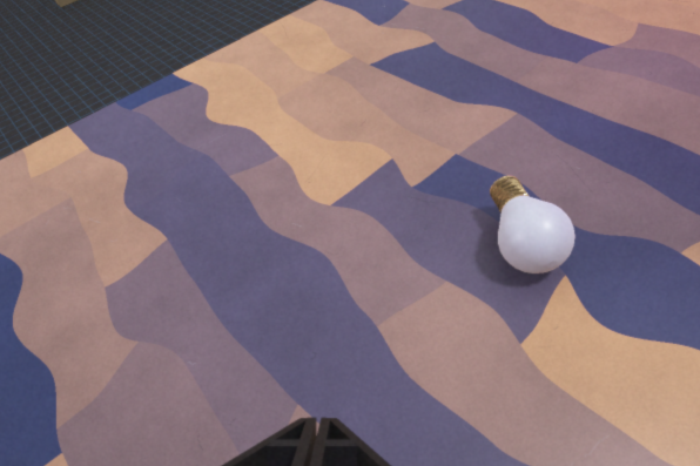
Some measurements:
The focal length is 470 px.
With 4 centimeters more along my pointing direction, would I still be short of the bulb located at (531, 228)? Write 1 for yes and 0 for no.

1

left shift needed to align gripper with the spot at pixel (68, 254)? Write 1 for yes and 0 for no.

1

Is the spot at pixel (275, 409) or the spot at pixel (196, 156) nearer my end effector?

The spot at pixel (275, 409).

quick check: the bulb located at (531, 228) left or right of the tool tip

Right.

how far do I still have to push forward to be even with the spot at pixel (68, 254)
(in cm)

14.0 centimeters.

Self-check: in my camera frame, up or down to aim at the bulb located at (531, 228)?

Up.

